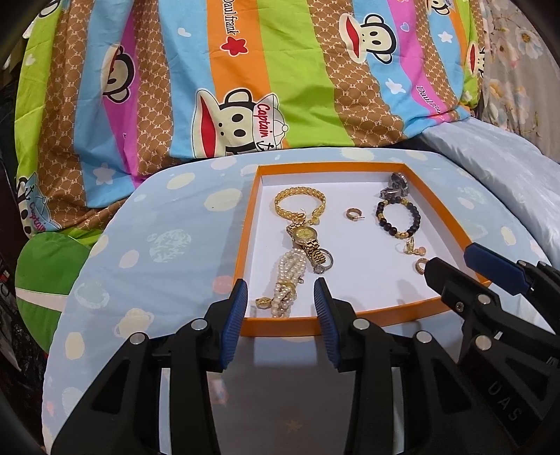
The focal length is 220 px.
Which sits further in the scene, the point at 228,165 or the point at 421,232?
the point at 228,165

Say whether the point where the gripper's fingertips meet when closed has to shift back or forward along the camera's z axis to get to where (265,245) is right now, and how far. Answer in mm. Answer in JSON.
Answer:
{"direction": "forward", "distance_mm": 74}

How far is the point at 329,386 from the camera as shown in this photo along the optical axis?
0.107 metres

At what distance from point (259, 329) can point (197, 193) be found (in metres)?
0.224

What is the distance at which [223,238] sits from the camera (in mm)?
218

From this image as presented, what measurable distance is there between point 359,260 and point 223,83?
452mm

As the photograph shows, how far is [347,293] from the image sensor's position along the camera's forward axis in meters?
0.158

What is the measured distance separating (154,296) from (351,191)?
0.252m

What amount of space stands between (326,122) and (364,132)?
0.093 metres

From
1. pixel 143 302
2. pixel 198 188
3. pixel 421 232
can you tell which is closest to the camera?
pixel 143 302

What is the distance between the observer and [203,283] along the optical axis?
17.6 cm

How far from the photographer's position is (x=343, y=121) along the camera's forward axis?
1.460 feet

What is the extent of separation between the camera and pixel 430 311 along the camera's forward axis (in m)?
0.122

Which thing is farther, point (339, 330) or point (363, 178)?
point (363, 178)

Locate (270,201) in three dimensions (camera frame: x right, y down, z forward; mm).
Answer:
(-11, -30, 256)

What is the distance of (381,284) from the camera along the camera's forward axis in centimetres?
16.0

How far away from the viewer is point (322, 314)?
0.315ft

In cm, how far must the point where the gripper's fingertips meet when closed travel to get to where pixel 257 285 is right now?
4.6

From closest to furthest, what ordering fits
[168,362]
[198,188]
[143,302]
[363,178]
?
[168,362], [143,302], [363,178], [198,188]

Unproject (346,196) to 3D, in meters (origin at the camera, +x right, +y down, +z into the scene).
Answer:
(0.082, -0.038, 0.256)

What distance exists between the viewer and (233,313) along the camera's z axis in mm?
87

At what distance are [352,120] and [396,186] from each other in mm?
264

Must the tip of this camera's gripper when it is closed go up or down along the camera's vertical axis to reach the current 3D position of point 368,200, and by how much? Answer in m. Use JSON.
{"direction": "up", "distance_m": 0.068}

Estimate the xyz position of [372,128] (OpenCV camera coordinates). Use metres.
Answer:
(0.214, -0.228, 0.428)

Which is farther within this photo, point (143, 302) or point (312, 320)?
point (143, 302)

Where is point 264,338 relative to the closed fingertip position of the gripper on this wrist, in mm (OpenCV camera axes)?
(-11, 43, 7)

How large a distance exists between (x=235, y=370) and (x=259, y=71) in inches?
21.21
